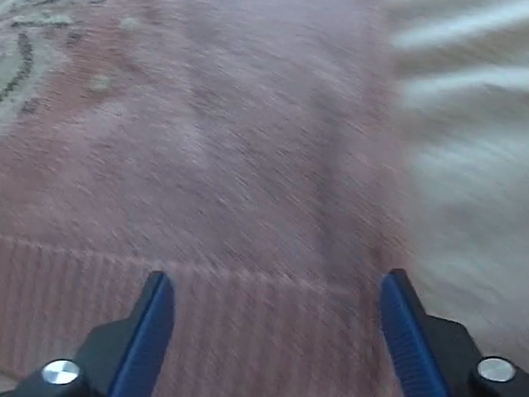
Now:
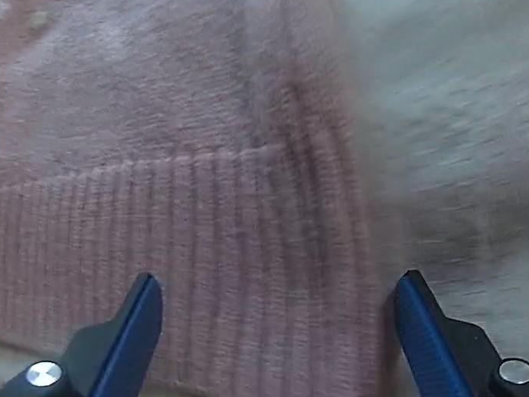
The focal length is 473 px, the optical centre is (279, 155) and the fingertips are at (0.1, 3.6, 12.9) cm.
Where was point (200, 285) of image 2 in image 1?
[267, 380]
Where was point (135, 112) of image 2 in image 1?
[217, 224]
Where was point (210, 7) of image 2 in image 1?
[298, 148]
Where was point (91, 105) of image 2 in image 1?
[167, 200]
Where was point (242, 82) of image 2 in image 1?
[324, 228]
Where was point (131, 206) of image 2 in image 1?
[207, 306]
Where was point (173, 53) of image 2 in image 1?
[260, 182]
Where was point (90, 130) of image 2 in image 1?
[165, 224]
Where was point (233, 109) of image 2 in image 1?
[314, 248]
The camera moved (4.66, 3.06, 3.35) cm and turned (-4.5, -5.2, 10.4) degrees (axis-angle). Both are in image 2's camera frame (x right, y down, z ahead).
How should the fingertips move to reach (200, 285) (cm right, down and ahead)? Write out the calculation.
In image 1: (267, 380)
Lens distortion: significant, but it mostly cancels in the depth
Without the rotation = (267, 380) rotated by (4.5, 5.2, -10.4) degrees = (346, 332)
Parallax in x = 346 - 200 = 146 px
Pixels from centre = 346 - 279 = 67 px
Depth = (focal length * move right - pixels from centre * move ahead) / parallax = (473 * 4.66 - 67 * 3.35) / 146 = (2204.18 - 224.45) / 146 = 1979.73 / 146 = 13.6 cm
Right of the camera ≈ -2.4 cm
Down from the camera ≈ 3.9 cm
From the fingertips = (right, down, depth) - fingertips = (-2.4, 3.9, 13.6) - (0.1, 3.6, 12.9) = (-2.5, 0.3, 0.7) cm
Is that point where the fingertips would close? maybe
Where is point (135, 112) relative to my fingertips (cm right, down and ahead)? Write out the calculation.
In image 1: (217, 224)
Lens distortion: small
Without the rotation = (217, 224) rotated by (4.5, 5.2, -10.4) degrees = (270, 192)
Parallax in x = 270 - 135 = 135 px
Pixels from centre = 270 - 279 = -9 px
Depth = (focal length * move right - pixels from centre * move ahead) / parallax = (473 * 4.66 - (-9) * 3.35) / 135 = (2204.18 - (-30.15)) / 135 = 2234.33 / 135 = 16.6 cm
Right of the camera ≈ -5.2 cm
Down from the camera ≈ -1.5 cm
From the fingertips = (right, down, depth) - fingertips = (-5.2, -1.5, 16.6) - (0.1, 3.6, 12.9) = (-5.3, -5.1, 3.7) cm
Is that point where the fingertips would close? no
